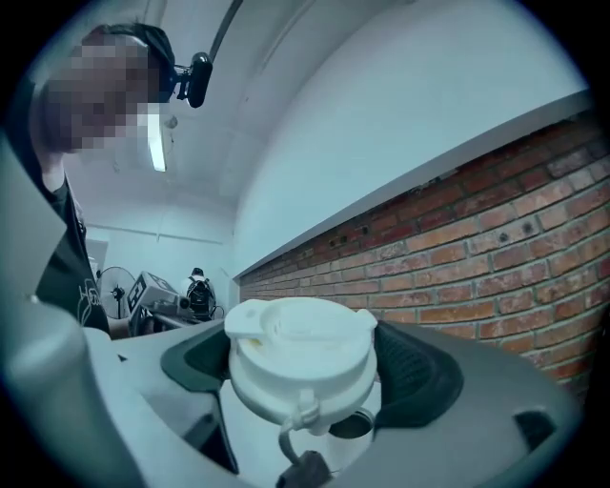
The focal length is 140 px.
How much distance separates the camera from the spot at (260, 228)? Use a full sentence.
=> The estimated depth of the spot at (260, 228) from the camera is 1239 millimeters.
Tell which is farther away: the spot at (271, 172) or the spot at (391, 308). Use a full sentence.
=> In terms of distance to the camera, between the spot at (271, 172) and the spot at (391, 308) the larger belongs to the spot at (271, 172).
I'd like the distance from the camera to the spot at (188, 135). Use a full sentence.
=> The range from the camera to the spot at (188, 135) is 1329 millimeters.
